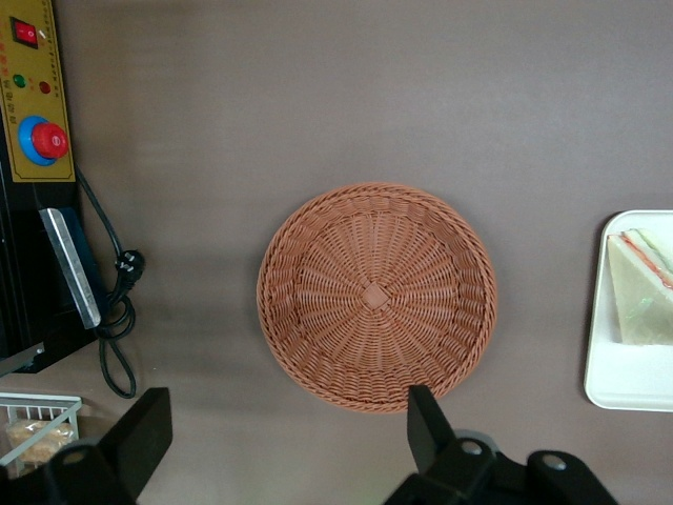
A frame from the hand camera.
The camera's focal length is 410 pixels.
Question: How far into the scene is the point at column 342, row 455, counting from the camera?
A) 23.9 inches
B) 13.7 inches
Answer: A) 23.9 inches

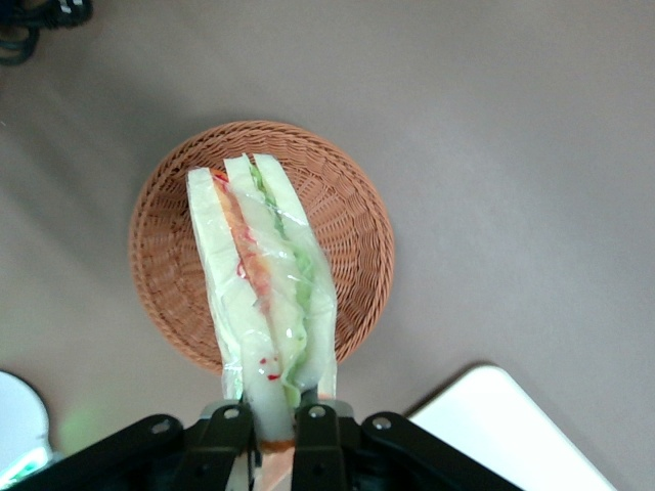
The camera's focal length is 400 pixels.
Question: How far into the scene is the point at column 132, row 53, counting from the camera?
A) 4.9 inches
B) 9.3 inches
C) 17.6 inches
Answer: C) 17.6 inches

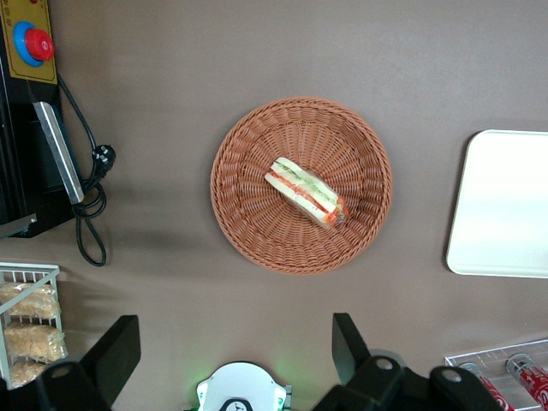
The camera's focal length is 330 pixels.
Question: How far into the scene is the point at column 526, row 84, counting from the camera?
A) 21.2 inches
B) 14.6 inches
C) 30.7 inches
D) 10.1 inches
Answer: A) 21.2 inches

